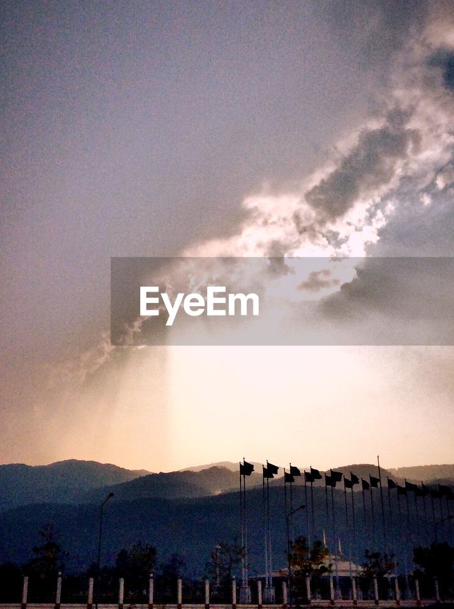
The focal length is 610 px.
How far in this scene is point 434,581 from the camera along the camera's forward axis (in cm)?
5200

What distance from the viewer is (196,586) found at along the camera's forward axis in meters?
39.3

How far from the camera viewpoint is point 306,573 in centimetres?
5449

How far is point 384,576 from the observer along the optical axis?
74.2m

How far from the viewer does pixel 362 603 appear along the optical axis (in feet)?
146

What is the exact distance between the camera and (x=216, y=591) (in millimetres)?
41029

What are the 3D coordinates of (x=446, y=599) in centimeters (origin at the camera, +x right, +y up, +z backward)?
(2064, -2784, -5890)

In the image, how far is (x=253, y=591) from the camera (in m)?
43.8

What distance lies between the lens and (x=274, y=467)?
175 feet

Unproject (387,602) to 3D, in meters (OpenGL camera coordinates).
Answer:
(11.88, -22.08, -46.13)

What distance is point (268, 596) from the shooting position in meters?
43.5
